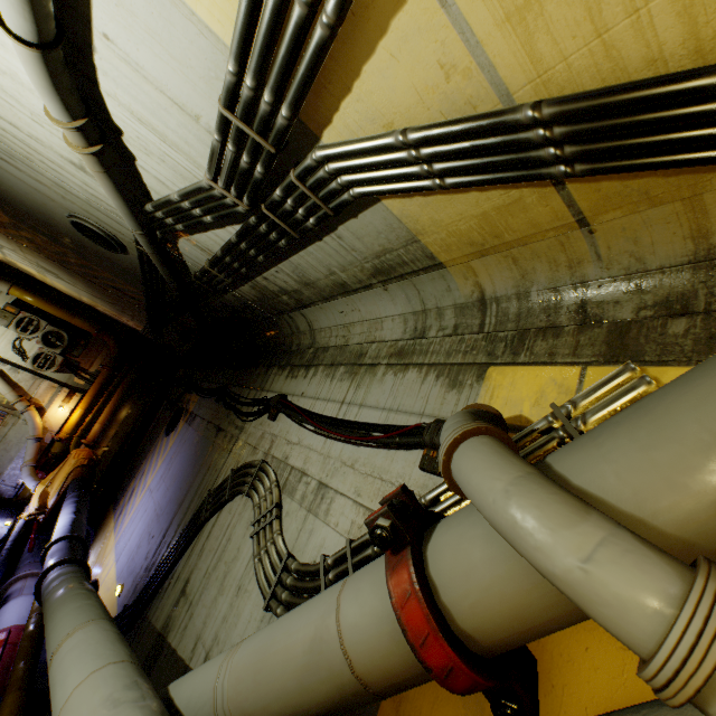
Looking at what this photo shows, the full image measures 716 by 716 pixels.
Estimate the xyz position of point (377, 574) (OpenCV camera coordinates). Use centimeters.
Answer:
(9, 96, 159)

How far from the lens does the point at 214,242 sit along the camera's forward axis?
4.30m

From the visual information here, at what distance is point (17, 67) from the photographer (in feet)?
9.34

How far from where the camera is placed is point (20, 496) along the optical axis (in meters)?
12.5

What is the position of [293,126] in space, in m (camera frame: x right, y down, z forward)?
(-0.41, -1.48, 2.29)

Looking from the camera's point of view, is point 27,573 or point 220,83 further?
point 27,573

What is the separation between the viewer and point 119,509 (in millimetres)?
9367

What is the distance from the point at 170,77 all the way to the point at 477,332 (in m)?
2.77

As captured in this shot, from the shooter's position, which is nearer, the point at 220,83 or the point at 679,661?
the point at 679,661

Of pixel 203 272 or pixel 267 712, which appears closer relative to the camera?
pixel 267 712

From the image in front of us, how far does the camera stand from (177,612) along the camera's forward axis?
169 inches

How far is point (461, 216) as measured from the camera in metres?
2.40

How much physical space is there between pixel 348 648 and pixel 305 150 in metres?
2.81

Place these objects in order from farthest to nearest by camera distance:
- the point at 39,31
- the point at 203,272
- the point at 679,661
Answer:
the point at 203,272 → the point at 39,31 → the point at 679,661

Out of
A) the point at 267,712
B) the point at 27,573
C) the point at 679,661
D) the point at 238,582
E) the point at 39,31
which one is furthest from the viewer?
the point at 27,573

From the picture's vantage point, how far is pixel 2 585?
825cm

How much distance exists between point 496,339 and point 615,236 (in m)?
0.97

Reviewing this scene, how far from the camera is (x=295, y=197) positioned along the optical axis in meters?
2.73

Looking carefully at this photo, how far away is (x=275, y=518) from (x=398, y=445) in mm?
1640

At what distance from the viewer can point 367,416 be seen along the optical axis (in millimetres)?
3438

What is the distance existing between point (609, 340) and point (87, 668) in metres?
3.92

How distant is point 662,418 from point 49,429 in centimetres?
1736

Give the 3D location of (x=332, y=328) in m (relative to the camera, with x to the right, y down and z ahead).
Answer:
(-0.34, -0.40, 4.83)
